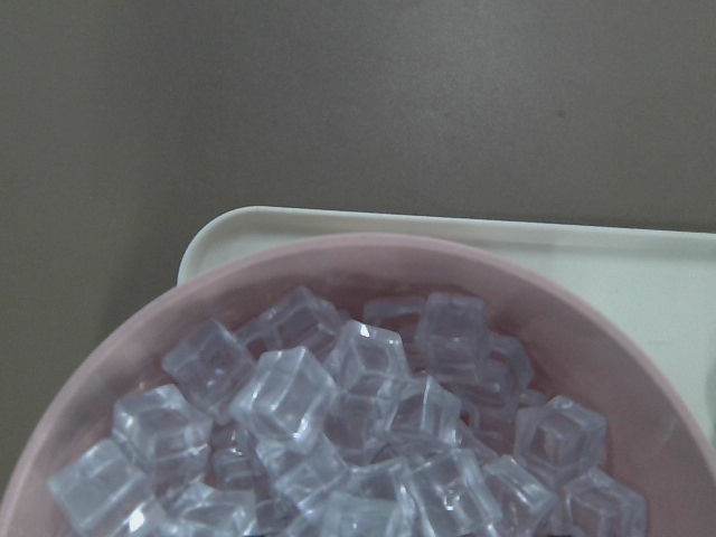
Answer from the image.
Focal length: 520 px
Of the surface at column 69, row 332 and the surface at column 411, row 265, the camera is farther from the surface at column 69, row 332.
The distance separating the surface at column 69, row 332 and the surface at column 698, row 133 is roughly 31.3cm.
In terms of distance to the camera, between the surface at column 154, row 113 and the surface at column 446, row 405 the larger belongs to the surface at column 154, row 113.
